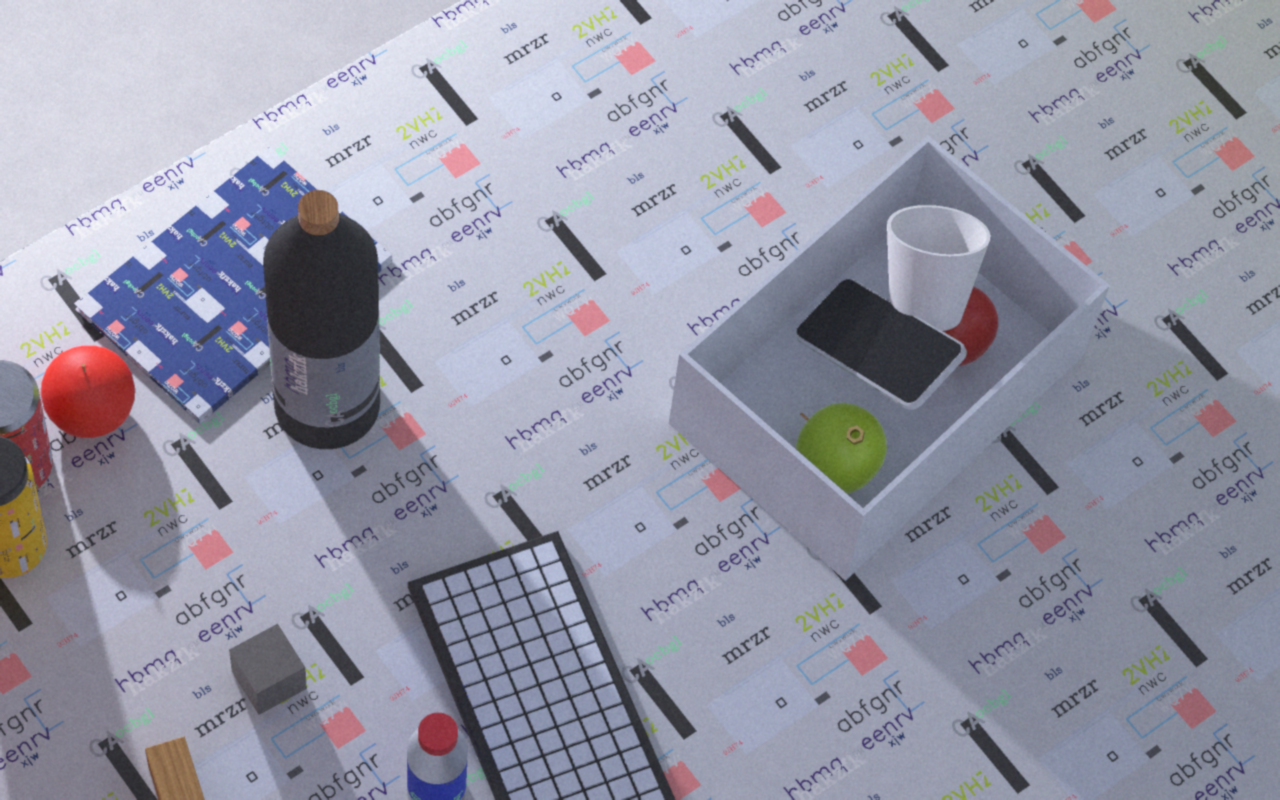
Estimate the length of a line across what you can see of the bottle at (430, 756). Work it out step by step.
True size ~ 4.5 cm
Opposite edges: (407, 756), (467, 756)
Size in the image = 467 - 407 = 60 px
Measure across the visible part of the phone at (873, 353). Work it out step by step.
True size ~ 6.6 cm
Opposite edges: (858, 378), (899, 312)
Size in the image = sqrt((899 - 858)**2 + (378 - 312)**2) = 78 px
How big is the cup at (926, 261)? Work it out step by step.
True size ~ 7.4 cm
Opposite edges: (888, 248), (975, 279)
Size in the image = sqrt((975 - 888)**2 + (279 - 248)**2) = 92 px
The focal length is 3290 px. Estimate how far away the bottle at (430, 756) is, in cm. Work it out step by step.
Distance = focal length * true size / size in the image = 3290 * 4.5 / 60 = 246.8 cm
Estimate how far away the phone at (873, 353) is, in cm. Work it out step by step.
Distance = focal length * true size / size in the image = 3290 * 6.6 / 78 = 278.4 cm
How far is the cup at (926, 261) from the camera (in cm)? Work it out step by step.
Distance = focal length * true size / size in the image = 3290 * 7.4 / 92 = 264.6 cm
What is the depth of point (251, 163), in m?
2.81
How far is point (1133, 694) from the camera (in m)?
2.64
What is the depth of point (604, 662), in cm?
260.9
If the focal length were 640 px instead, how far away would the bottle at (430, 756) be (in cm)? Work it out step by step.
Distance = focal length * true size / size in the image = 640 * 4.5 / 60 = 48.0 cm
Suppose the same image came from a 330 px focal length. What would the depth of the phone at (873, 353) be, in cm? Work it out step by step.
Distance = focal length * true size / size in the image = 330 * 6.6 / 78 = 27.9 cm
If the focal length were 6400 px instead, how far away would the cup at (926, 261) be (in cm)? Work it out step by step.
Distance = focal length * true size / size in the image = 6400 * 7.4 / 92 = 514.8 cm
